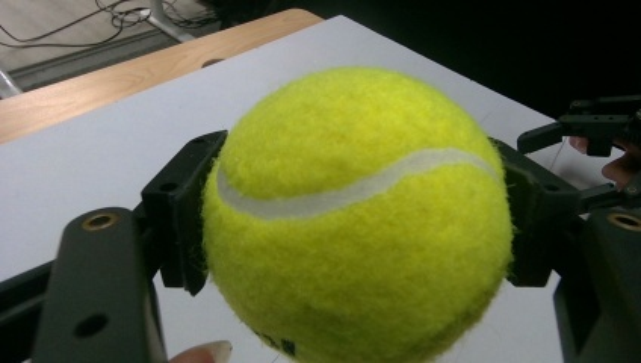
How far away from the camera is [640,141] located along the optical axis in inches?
11.25

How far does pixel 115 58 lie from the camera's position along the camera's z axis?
159.1cm

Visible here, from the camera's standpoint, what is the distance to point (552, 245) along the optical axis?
0.259 ft

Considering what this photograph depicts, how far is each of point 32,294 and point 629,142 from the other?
0.411 metres

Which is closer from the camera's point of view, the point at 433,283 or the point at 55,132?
the point at 433,283

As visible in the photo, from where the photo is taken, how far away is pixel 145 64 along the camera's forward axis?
1.434 feet

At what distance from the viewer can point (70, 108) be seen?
1.193 feet

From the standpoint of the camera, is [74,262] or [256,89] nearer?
[74,262]

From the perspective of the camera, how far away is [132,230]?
2.76 inches

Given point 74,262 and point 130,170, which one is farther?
point 130,170

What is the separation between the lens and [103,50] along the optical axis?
5.327 ft

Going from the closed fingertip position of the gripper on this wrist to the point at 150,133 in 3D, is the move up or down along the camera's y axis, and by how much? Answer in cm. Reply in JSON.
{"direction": "up", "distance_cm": 4.3}

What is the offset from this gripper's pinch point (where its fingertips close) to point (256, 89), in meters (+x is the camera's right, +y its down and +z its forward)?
(-0.082, -0.106, 0.289)

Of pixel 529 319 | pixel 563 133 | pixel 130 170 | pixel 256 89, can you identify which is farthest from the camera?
pixel 256 89

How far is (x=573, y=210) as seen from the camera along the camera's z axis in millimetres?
75

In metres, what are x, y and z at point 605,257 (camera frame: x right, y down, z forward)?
(0.053, 0.014, 0.061)

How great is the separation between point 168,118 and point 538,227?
34.8 centimetres

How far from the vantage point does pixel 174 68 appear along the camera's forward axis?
0.439 metres

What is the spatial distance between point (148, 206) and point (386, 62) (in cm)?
47.0

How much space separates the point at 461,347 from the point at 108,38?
2.088m

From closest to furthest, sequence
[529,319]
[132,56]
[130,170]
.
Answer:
[529,319]
[130,170]
[132,56]

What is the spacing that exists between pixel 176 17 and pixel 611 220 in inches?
87.78

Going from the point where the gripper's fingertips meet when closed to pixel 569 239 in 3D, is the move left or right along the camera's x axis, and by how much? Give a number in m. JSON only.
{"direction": "right", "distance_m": 0.052}

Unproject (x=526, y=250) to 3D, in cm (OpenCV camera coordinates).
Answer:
(5.1, 1.7, 8.0)

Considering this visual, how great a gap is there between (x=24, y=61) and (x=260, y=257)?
79.43 inches

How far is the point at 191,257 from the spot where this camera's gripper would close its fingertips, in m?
0.051

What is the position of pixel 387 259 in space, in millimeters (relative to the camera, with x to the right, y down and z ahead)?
(11, 13, 56)
